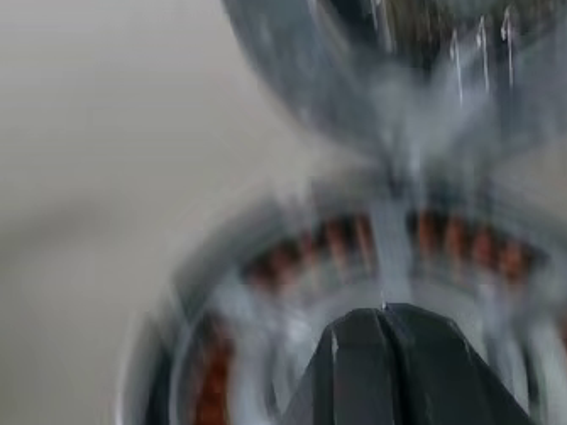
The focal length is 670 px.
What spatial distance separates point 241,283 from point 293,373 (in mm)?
18

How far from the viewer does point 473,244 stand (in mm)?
114

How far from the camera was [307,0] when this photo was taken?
0.423ft

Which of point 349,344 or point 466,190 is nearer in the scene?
point 349,344

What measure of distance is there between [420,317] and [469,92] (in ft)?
0.170

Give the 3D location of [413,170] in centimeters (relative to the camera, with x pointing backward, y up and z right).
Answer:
(-12.5, 0.8, 2.4)

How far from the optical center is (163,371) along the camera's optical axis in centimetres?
10.8

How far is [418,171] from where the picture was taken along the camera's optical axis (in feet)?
0.407

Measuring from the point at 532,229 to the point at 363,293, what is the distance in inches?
1.22

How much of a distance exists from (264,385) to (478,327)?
0.117 feet

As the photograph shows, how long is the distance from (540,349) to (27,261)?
0.124 m

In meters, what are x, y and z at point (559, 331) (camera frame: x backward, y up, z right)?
(-0.105, -0.019, 0.044)

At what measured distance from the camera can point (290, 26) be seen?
5.14 inches

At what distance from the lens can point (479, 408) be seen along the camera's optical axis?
70 mm

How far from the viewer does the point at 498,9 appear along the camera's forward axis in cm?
12.3

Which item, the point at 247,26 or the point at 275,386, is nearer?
the point at 275,386

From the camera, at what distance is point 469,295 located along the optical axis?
109 mm

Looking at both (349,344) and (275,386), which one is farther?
(275,386)

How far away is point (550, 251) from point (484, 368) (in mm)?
40

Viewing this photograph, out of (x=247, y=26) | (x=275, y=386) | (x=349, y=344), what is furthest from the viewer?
(x=247, y=26)

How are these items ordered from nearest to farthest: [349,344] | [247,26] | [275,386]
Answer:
[349,344] → [275,386] → [247,26]

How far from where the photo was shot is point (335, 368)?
3.04 inches

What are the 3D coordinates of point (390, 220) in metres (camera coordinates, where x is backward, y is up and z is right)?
(-0.118, -0.002, 0.019)
